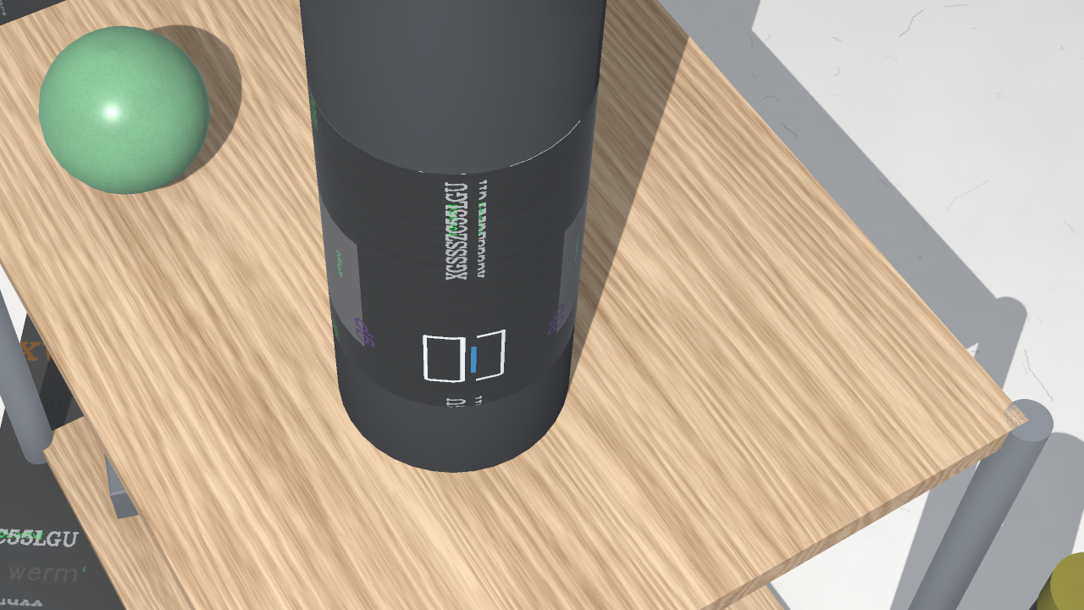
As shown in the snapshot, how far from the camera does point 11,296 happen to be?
0.932 metres

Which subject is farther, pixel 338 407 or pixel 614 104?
pixel 614 104

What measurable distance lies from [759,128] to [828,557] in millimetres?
290

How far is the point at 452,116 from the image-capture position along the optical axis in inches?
16.66

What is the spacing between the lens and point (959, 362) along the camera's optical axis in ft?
1.956

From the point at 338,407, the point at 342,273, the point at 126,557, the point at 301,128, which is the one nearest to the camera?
the point at 342,273

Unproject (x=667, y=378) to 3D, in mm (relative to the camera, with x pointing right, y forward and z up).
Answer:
(41, 588, -24)

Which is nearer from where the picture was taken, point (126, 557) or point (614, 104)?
point (614, 104)

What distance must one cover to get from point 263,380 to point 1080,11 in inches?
26.80

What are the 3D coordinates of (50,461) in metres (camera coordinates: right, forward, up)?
(-0.238, 0.865, -0.076)

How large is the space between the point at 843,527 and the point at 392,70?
23.1cm

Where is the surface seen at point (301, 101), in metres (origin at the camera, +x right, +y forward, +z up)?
(-0.087, 0.650, 0.074)

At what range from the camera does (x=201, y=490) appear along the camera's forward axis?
55.8cm

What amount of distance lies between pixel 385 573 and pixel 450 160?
0.161 metres

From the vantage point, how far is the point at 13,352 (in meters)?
0.800

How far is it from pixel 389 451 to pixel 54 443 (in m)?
0.360

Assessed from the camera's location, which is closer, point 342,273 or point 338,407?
point 342,273

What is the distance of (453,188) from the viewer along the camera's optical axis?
44.6cm

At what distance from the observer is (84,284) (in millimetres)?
600

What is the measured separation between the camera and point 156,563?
32.91 inches

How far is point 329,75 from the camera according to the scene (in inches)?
17.03

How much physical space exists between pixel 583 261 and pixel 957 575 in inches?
7.35

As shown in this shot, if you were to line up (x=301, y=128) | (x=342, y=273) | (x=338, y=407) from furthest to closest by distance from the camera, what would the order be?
1. (x=301, y=128)
2. (x=338, y=407)
3. (x=342, y=273)
